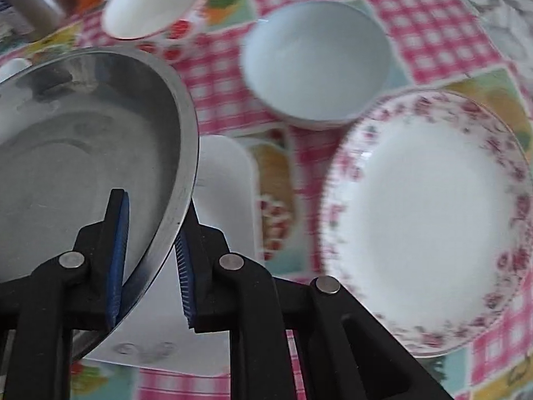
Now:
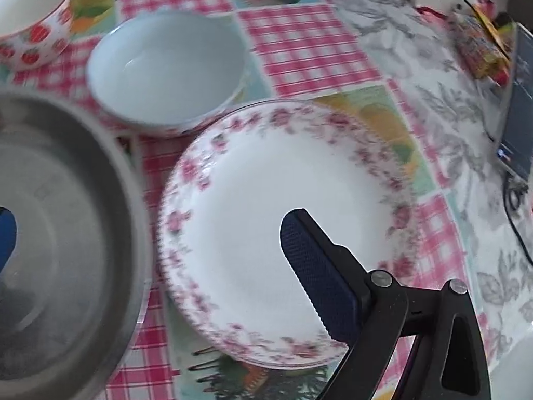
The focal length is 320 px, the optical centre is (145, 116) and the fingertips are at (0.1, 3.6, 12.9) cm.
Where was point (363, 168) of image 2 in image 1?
[492, 157]
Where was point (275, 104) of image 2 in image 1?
[416, 93]
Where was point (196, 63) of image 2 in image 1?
[341, 52]
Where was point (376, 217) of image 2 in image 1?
[501, 207]
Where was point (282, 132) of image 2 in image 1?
[424, 121]
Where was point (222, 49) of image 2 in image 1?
[365, 38]
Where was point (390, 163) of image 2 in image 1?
[515, 152]
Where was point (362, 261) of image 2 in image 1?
[487, 253]
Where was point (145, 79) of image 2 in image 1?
[296, 72]
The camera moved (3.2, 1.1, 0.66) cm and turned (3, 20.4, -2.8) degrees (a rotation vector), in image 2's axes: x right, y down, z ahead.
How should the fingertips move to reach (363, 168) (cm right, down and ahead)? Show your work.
Match in image 1: (492, 157)
Lens distortion: too large to triangulate
Estimated depth ≈ 19.9 cm
Right of the camera ≈ 16.5 cm
Down from the camera ≈ 4.0 cm
From the fingertips = (right, down, depth) - fingertips = (16.5, 4.0, 19.9) - (0.1, 3.6, 12.9) = (16.4, 0.4, 7.0) cm
Would closing now pinch that exact spot? no
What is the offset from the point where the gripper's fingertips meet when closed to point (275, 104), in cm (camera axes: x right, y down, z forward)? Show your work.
Match in image 1: (416, 93)
Lens distortion: too large to triangulate
Estimated depth ≈ 22.2 cm
Right of the camera ≈ 9.6 cm
Down from the camera ≈ -0.8 cm
From the fingertips = (right, down, depth) - fingertips = (9.6, -0.8, 22.2) - (0.1, 3.6, 12.9) = (9.5, -4.4, 9.3) cm
Would closing now pinch that exact spot? no
